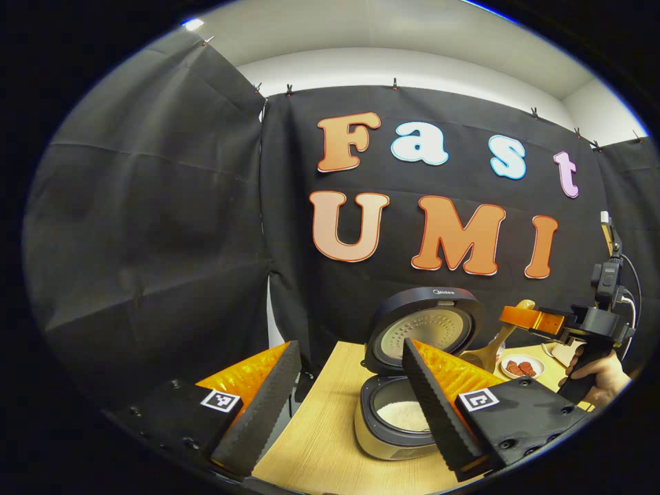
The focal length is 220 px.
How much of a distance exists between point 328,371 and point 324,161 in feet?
3.013

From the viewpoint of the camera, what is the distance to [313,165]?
2.943 feet

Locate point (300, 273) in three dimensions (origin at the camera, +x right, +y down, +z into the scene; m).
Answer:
(-0.142, 0.141, 1.023)

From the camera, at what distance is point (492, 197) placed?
0.647 m

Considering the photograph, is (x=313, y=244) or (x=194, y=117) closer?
(x=194, y=117)

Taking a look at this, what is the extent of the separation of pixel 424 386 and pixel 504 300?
86.5cm

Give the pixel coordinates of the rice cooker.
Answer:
(399, 405)

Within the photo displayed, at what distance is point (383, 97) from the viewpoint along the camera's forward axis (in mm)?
760

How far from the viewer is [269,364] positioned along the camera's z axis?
0.114 metres

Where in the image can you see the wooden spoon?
(491,347)

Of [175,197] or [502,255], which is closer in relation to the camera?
[175,197]

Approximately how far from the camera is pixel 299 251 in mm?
1003

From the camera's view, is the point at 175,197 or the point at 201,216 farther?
the point at 201,216

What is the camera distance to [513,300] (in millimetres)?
632

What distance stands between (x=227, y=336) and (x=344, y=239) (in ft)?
2.104

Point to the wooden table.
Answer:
[313,440]

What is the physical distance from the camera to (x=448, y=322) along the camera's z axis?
0.359m

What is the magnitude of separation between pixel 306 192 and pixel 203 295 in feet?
2.055

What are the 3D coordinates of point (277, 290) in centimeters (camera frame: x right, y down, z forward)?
(-25.5, 23.2, 101.8)

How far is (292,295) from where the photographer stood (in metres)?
1.036
